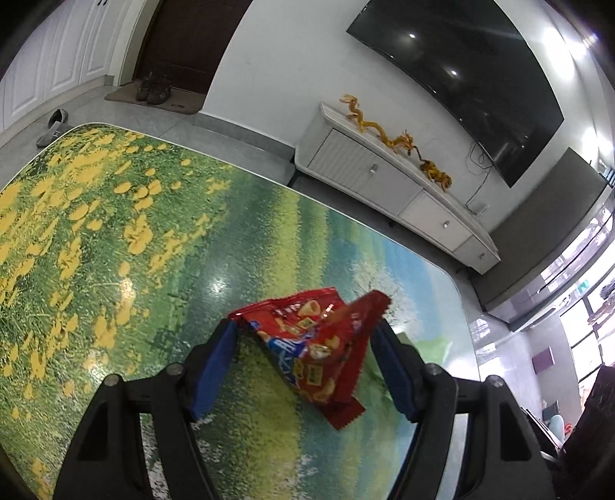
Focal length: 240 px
the surface at <486, 165> observed depth - 120.9 centimetres
the surface at <172, 421> depth value - 4.7 centimetres
closest between the surface at <356, 428> and the surface at <410, 280> - The surface at <356, 428>
the surface at <292, 82> z-depth - 96.1 centimetres
foreground pick, the surface at <306, 182> vs the surface at <472, 358> - The surface at <472, 358>
the surface at <292, 82>–the surface at <306, 182> distance - 57.1 centimetres
distance between the surface at <172, 421> and the surface at <486, 165> - 190.6 centimetres
